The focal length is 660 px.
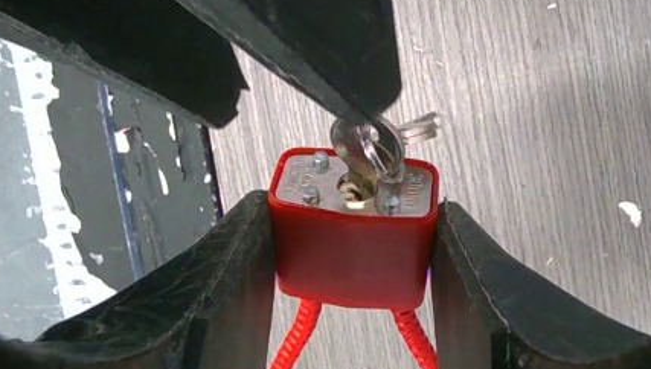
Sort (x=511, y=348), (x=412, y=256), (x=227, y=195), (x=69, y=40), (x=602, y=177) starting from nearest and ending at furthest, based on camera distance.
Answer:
(x=511, y=348)
(x=69, y=40)
(x=412, y=256)
(x=602, y=177)
(x=227, y=195)

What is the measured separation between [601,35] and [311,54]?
178mm

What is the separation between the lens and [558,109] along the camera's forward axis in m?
0.247

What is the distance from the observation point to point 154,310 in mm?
87

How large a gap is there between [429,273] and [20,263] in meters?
0.350

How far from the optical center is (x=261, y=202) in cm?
14.0

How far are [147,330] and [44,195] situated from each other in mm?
349

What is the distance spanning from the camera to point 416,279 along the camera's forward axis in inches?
5.46

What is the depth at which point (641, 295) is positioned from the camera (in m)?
0.246

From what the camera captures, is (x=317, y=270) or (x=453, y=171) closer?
(x=317, y=270)

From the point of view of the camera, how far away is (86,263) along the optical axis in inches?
15.39

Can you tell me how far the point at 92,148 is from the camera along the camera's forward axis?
1.218 feet

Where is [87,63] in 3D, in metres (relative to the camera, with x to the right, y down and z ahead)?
(-0.040, -0.020, 0.112)

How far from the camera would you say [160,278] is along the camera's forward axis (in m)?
0.099

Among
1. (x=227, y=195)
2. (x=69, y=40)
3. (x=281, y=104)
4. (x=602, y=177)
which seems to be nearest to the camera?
(x=69, y=40)

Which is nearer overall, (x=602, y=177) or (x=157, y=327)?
(x=157, y=327)

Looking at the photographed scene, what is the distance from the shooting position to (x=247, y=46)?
97 mm

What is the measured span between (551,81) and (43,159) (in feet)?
0.951

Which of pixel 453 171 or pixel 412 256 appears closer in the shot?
pixel 412 256

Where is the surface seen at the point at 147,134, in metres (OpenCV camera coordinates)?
(-0.093, -0.027, 0.352)

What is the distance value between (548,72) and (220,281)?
18.9cm

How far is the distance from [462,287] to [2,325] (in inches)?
16.47

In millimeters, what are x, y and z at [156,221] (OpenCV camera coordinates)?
(-90, 19, 361)
